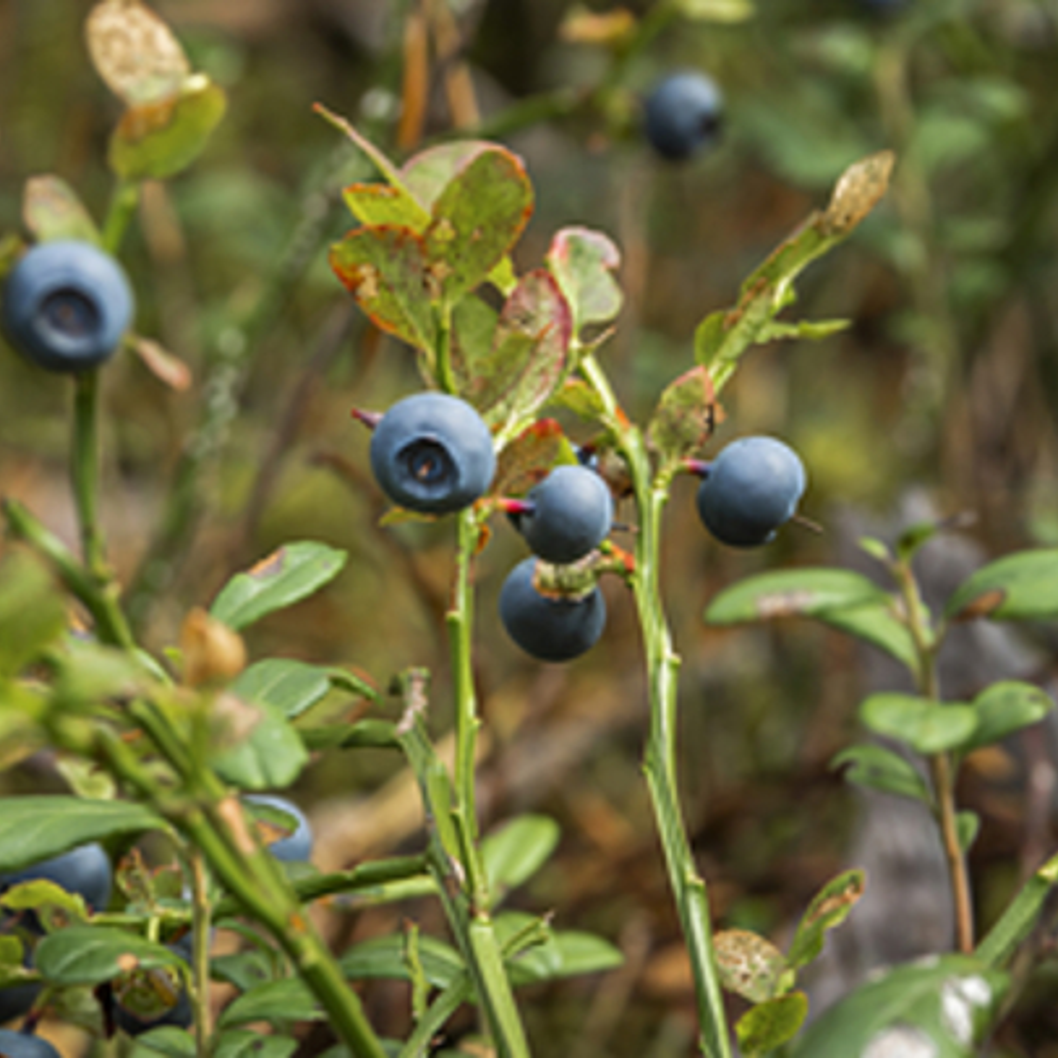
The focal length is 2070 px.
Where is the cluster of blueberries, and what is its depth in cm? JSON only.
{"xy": [565, 508], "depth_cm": 13.1}
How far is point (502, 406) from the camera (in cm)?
13.7
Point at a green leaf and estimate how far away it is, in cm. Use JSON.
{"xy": [14, 832], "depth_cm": 13.3}
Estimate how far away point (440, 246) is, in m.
0.132
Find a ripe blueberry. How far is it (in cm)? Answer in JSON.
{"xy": [432, 453], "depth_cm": 13.0}
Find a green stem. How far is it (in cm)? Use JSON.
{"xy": [939, 758], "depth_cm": 17.3}
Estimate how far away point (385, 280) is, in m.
0.134
